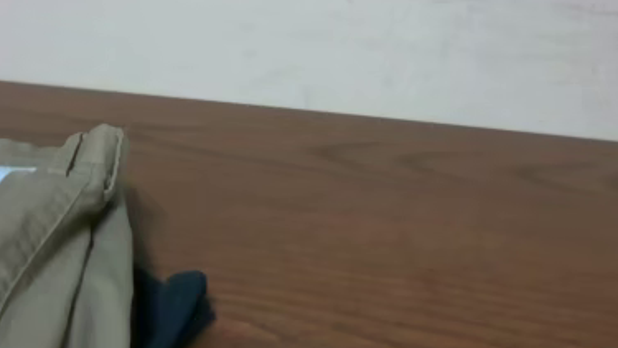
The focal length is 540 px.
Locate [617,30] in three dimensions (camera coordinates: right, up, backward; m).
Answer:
(0.313, 0.145, -0.532)

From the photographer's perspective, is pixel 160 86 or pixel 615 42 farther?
pixel 160 86

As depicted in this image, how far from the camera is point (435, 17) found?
21.50 inches

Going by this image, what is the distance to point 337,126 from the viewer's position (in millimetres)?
580

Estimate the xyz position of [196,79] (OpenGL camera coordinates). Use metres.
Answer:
(-0.124, 0.104, -0.607)

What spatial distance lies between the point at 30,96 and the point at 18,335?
46.1 centimetres

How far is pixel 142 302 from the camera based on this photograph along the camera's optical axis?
0.977 feet

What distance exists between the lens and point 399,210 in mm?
445

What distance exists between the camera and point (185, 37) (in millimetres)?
585

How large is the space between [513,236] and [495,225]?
18 millimetres

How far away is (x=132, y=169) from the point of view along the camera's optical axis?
478 mm

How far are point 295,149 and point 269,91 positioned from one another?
105mm

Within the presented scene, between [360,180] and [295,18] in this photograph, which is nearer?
[360,180]

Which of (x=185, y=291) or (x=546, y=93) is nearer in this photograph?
(x=185, y=291)

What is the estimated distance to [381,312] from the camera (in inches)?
13.34

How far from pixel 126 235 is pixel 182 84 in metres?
0.330

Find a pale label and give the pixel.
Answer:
(2, 175)

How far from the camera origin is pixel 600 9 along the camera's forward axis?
1.719ft
